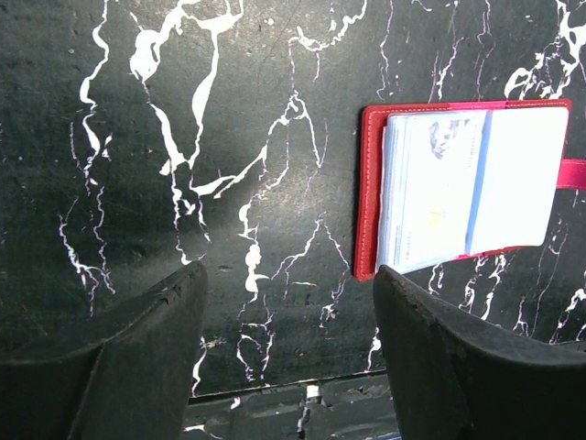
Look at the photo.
Distance of the spot at pixel [99, 355] from the lens? Measure in m.

0.068

what's the real distance the spot at pixel [291, 158] to the spot at pixel [450, 160]
Measure in m.

0.095

Tell me the distance from the viewpoint to the spot at pixel [450, 160]. Measure in m.

0.229

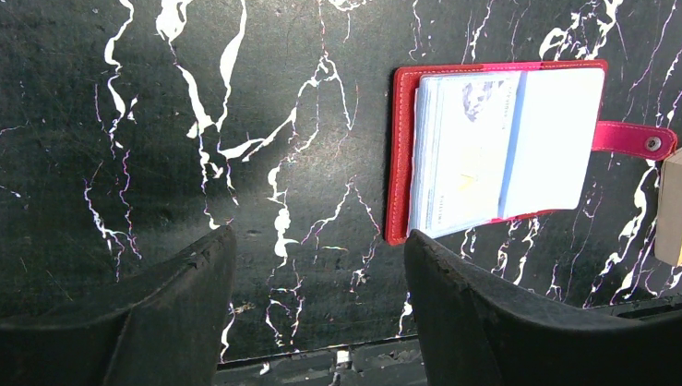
Distance of the spot at pixel [97, 0] from the lens? Measure in m.

0.150

what's the real distance the spot at pixel [414, 14] to the spot at pixel [97, 0]
Measure in m.

0.145

Tell me the distance from the viewpoint to the spot at pixel [483, 138]. Measure in m.

0.234

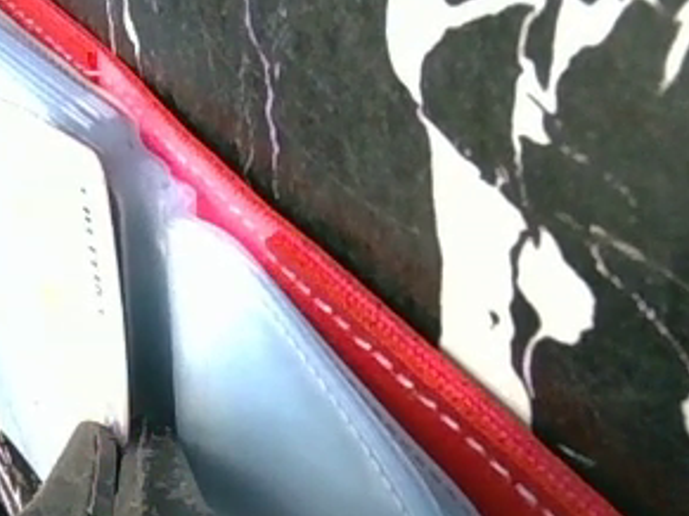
Distance of the spot at pixel [432, 299] from the lens? Measure in m.

0.094

what's the real distance the spot at pixel [635, 200] to the spot at pixel [571, 294]
Measure in m.

0.010

Tell me the distance from the viewpoint to the spot at pixel [294, 339]. Measure in m.

0.105

